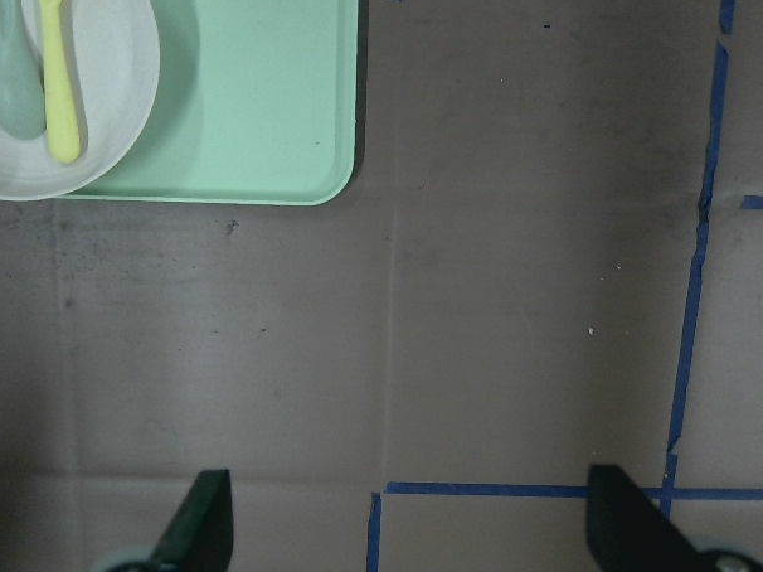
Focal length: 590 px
Operator: Does the spoon seen at <16, 93> sit on the left-hand side of the gripper in this picture? (Y/N)
Robot: Y
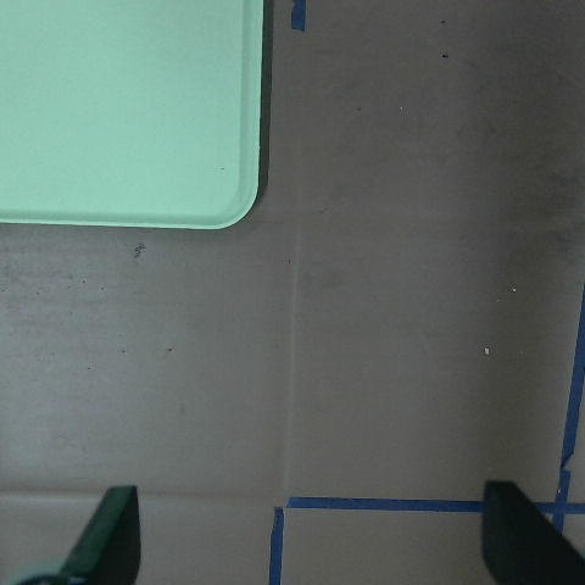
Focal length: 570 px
Operator: Does the mint-green rectangular tray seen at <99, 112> sit on the left-hand side of the gripper in this picture? (Y/N)
Robot: Y
